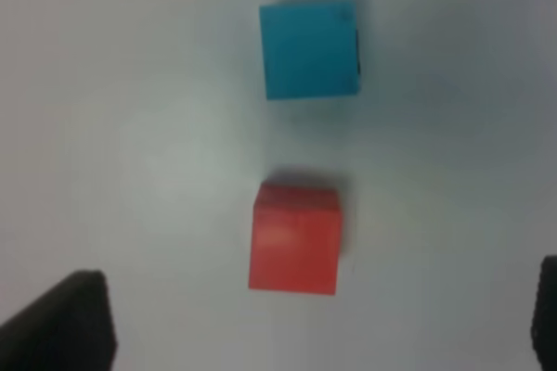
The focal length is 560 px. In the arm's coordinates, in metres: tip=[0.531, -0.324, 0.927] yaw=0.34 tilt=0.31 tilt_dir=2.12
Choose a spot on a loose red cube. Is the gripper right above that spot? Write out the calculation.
Loose red cube: pixel (294, 239)
Going straight down, the gripper lands at: (314, 176)
Gap right in the picture ≈ -0.008 m
Gap up in the picture ≈ -0.023 m
Picture right, in the arm's axes = (cos(yaw), sin(yaw)) = (cos(0.34), sin(0.34)) = (0.943, 0.333)
Picture up, in the arm's axes = (-sin(yaw), cos(yaw)) = (-0.333, 0.943)
Move = gap right × picture right + gap up × picture up = -0.008 × (0.943, 0.333) + (-0.023) × (-0.333, 0.943) = (0.000, -0.024) m
Goal = tip + move = (0.531, -0.324) + (0.000, -0.024) = (0.531, -0.348) m
Length of the move = √(0.000² + (-0.024)²) = 0.024 m
Lined up (within 0.02 m)? 0.024 ≥ 0.02, so no
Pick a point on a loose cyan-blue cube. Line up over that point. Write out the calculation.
Loose cyan-blue cube: pixel (310, 49)
Going straight down, the gripper lands at: (314, 176)
Gap right in the picture ≈ -0.002 m
Gap up in the picture ≈ 0.061 m
Picture right, in the arm's axes = (cos(yaw), sin(yaw)) = (cos(0.34), sin(0.34)) = (0.943, 0.333)
Picture up, in the arm's axes = (-sin(yaw), cos(yaw)) = (-0.333, 0.943)
Move = gap right × picture right + gap up × picture up = -0.002 × (0.943, 0.333) + 0.061 × (-0.333, 0.943) = (-0.022, 0.057) m
Goal = tip + move = (0.531, -0.324) + (-0.022, 0.057) = (0.509, -0.267) m
Length of the move = √((-0.022)² + 0.057²) = 0.061 m
Lined up to begin with (within 0.02 m)? 0.061 ≥ 0.02, so no
